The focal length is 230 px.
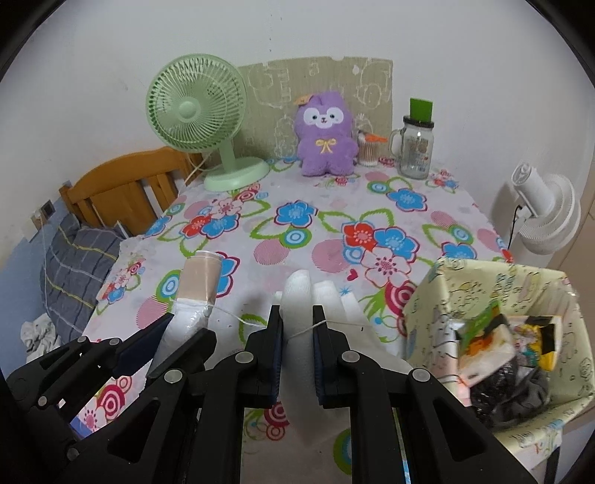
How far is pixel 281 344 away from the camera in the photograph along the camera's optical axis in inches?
3.72

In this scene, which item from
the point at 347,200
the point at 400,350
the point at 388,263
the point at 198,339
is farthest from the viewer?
the point at 347,200

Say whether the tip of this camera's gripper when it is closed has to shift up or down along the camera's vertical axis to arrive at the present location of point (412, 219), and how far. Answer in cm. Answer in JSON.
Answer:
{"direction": "up", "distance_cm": 9.8}

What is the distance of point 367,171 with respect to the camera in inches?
19.51

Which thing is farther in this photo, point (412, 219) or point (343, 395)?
point (412, 219)

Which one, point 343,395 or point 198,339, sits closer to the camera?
point 343,395

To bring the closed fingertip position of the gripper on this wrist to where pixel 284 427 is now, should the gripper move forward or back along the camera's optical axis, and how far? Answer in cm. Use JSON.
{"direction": "forward", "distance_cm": 3.5}

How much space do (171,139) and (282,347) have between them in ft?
1.543

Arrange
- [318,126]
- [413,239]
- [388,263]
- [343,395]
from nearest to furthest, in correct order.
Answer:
[343,395], [388,263], [413,239], [318,126]

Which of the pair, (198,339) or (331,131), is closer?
(198,339)

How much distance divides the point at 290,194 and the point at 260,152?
25.4 centimetres

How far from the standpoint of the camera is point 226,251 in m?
0.342

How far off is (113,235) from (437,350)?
107.1 cm

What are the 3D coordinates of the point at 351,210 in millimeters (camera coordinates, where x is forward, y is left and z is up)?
(383, -97, 76)

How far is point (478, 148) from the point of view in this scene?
471 millimetres

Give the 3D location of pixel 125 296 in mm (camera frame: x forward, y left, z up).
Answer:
(294, 276, -66)

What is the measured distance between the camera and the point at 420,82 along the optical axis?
0.395m

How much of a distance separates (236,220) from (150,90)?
336 millimetres

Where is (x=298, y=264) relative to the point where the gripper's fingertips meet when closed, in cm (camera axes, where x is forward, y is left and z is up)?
(17.7, -0.2, 2.5)

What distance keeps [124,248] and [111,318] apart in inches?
17.00

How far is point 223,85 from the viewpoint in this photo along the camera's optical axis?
30.8cm

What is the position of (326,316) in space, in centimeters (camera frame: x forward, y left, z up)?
(11.4, -1.6, -3.1)

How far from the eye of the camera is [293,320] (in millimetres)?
104

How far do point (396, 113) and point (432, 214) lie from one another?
320 mm

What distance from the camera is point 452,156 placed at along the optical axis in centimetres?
51.4

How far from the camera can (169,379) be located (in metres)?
0.062

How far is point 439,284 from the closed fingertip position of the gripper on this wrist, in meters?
0.104
